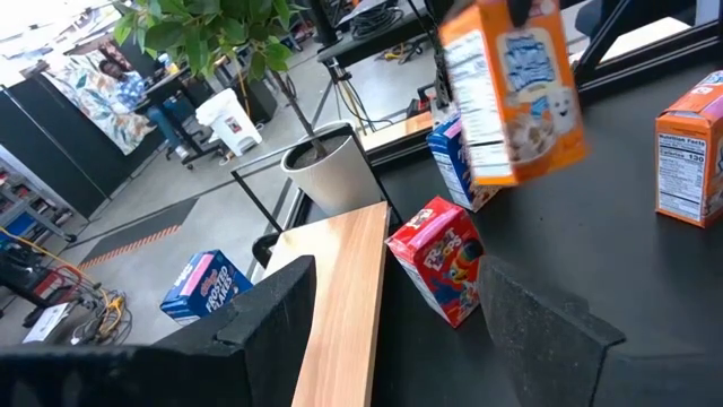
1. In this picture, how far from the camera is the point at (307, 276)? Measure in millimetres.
92
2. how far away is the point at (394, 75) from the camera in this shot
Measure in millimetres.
3517
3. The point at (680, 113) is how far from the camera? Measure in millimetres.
300
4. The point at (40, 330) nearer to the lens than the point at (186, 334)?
no
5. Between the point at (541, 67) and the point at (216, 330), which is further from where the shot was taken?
point at (541, 67)
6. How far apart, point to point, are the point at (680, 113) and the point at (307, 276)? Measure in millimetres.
358
